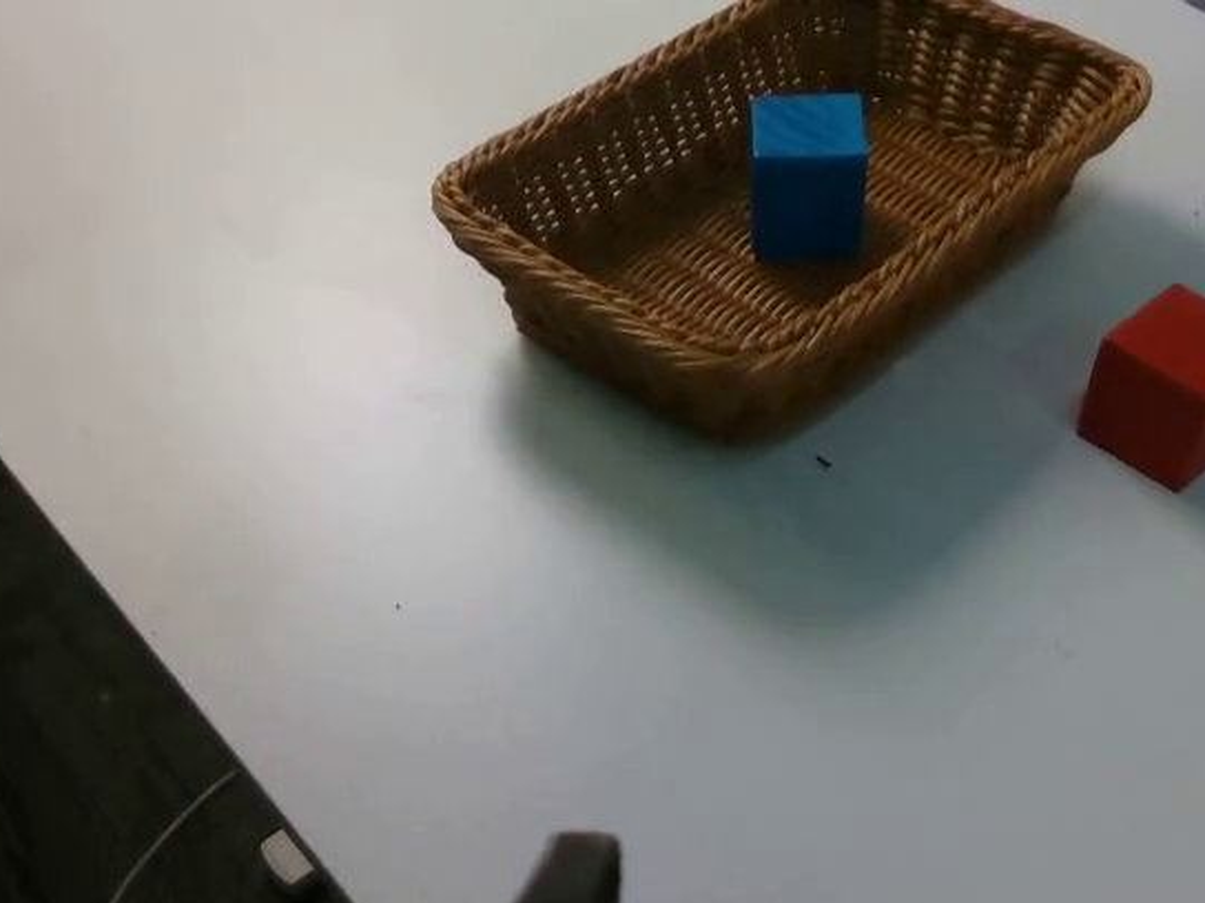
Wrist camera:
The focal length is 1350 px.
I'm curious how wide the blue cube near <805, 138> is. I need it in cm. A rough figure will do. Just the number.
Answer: 5
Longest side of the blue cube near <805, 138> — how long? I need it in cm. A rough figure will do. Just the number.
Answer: 7
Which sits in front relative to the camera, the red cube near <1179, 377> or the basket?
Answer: red cube
